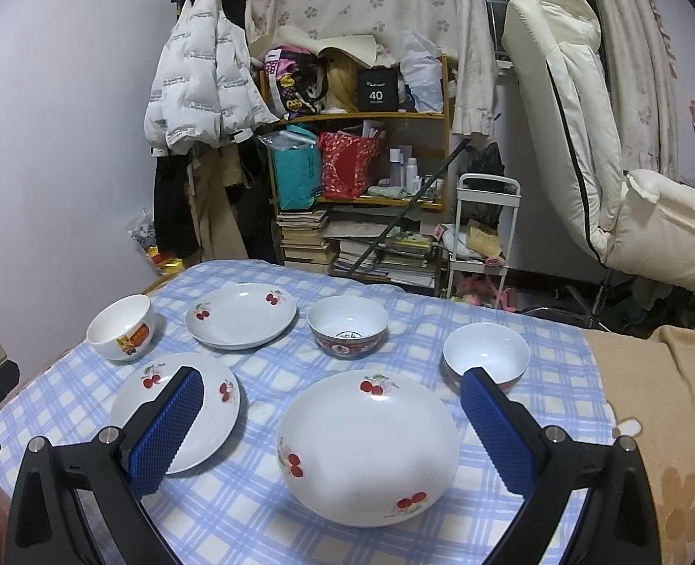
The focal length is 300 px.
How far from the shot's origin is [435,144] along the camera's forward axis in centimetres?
112.8

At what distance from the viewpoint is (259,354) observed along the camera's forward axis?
1.332 feet

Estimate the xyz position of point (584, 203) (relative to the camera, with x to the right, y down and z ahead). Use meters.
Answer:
(0.574, -0.186, 0.549)

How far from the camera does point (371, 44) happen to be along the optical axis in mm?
974

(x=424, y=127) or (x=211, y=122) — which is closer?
(x=211, y=122)

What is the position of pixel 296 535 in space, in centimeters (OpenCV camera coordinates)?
(-4.4, 23.4, 20.6)

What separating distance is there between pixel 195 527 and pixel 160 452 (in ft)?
0.81

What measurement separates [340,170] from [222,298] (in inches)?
28.56

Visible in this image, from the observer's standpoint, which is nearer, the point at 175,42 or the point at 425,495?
the point at 425,495

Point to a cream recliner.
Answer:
(604, 152)

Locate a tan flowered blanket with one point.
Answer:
[668,423]

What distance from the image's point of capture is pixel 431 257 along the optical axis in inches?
47.07

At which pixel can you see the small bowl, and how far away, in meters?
(486, 357), 0.375 meters

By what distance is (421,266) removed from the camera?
3.908 ft

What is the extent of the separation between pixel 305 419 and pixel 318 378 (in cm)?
7.7

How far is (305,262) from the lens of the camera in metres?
1.29

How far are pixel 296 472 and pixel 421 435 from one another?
14.2cm

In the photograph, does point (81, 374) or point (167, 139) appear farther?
point (167, 139)

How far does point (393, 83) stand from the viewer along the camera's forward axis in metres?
0.89

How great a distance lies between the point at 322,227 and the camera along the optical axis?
1.22 metres
